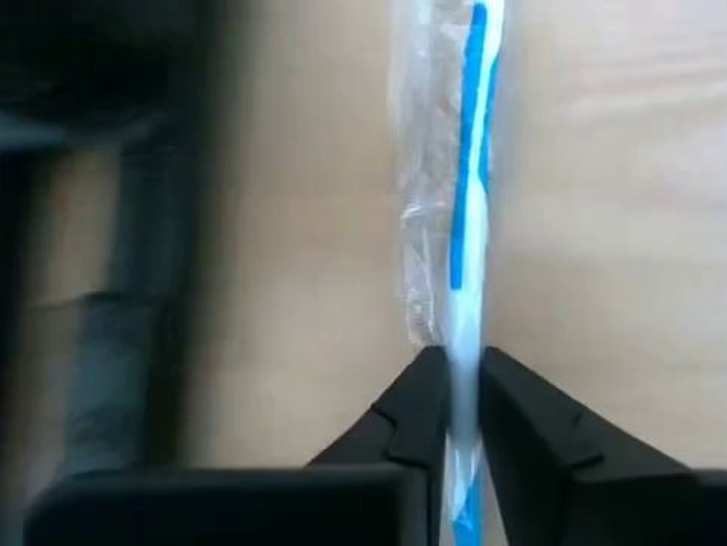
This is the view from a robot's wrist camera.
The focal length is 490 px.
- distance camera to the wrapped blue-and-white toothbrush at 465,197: 10.5 cm
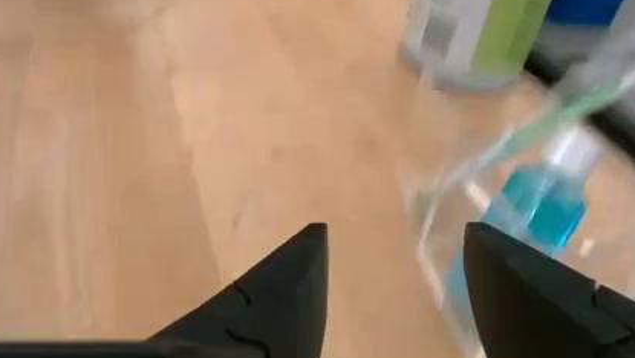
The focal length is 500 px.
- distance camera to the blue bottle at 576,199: 20.7 cm
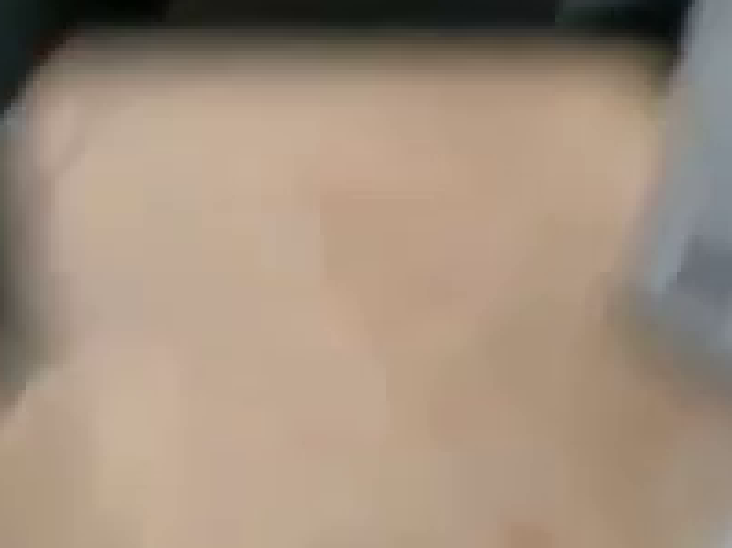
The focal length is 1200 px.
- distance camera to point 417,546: 32.3 cm
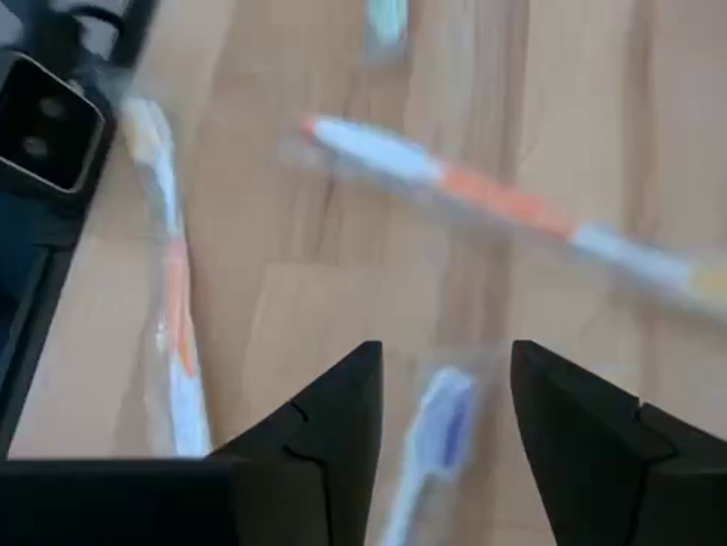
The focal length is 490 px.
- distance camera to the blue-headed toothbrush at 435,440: 15.8 cm
